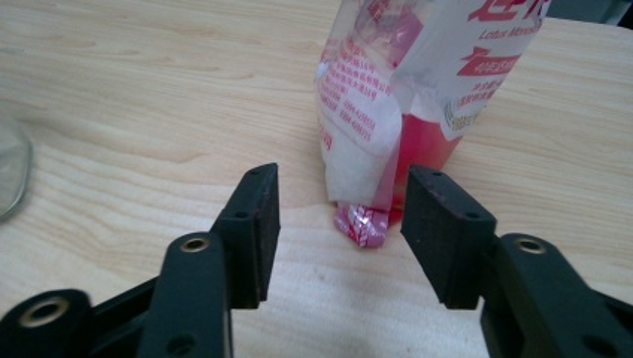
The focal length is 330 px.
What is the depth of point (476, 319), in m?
0.14
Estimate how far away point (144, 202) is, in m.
0.18
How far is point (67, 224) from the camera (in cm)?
16.7
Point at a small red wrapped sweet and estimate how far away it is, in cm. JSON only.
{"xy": [362, 224], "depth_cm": 15.8}
